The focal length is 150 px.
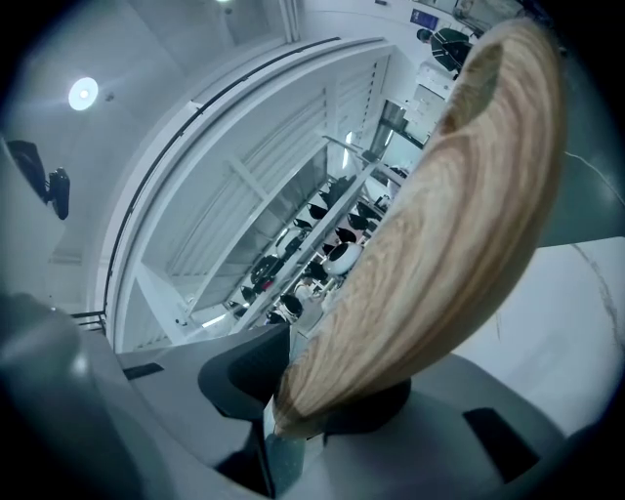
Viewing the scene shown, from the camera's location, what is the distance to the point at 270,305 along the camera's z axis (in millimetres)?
1557

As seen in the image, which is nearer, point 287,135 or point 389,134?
point 287,135

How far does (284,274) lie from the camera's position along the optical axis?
0.968 metres

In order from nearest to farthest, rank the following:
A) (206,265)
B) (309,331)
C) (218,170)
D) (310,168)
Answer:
1. (309,331)
2. (310,168)
3. (218,170)
4. (206,265)

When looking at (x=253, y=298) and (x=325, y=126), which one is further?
(x=325, y=126)

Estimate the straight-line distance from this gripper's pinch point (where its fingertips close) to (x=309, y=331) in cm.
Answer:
103.8

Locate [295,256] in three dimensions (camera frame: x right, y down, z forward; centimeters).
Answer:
(-12.1, 3.9, 97.7)

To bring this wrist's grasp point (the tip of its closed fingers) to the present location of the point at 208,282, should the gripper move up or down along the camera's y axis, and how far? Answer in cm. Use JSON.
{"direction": "down", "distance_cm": 20.3}

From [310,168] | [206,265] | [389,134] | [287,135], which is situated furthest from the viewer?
[389,134]

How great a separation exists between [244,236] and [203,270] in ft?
6.632

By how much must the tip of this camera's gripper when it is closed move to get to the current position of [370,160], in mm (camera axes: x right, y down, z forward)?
(448, -750, 893)

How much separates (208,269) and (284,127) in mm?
2796

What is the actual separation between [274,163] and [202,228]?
154.6 cm

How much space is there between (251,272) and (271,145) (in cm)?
194.3

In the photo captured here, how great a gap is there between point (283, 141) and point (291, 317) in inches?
100.86

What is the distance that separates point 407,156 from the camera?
368.2 cm

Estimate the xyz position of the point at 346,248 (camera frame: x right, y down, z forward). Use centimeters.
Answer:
(23.6, -1.4, 105.3)

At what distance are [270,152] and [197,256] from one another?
203.6 cm

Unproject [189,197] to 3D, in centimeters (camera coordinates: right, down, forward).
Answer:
(-134.2, -57.4, 127.7)

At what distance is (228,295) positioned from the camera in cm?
158.9

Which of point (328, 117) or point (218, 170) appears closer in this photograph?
point (218, 170)

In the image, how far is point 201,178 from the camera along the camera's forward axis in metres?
1.207

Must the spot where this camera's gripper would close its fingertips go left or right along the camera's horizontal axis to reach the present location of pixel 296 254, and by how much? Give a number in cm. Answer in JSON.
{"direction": "left", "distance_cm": 10.8}

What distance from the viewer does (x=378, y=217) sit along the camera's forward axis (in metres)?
1.615

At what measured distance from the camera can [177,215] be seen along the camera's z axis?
128.8 centimetres

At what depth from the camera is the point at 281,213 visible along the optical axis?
1.389 metres

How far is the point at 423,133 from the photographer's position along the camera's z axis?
2.727 m
